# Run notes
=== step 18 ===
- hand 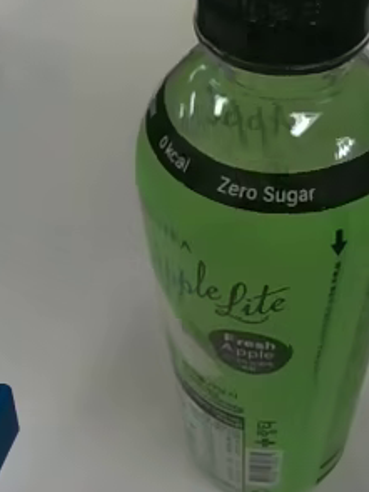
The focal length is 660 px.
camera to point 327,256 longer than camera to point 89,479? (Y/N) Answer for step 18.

N

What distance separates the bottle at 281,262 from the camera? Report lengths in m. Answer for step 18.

0.13

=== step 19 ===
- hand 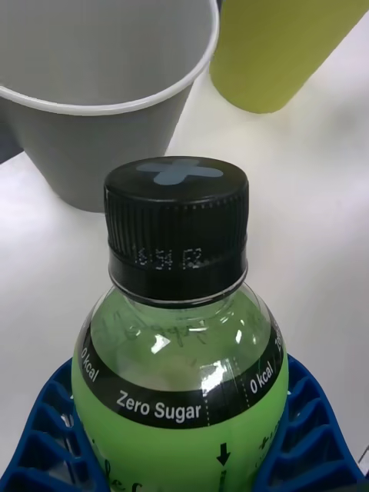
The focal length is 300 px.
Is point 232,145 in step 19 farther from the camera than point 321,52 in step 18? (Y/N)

Y

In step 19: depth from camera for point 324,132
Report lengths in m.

0.54

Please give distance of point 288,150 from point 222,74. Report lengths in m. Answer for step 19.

0.16

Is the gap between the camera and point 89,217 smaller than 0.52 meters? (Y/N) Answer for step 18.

Y

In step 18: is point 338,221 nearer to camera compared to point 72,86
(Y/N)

Y

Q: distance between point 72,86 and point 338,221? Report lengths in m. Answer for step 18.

0.32

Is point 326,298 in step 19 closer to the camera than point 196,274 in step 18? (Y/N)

N

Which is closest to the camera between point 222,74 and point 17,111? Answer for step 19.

point 17,111

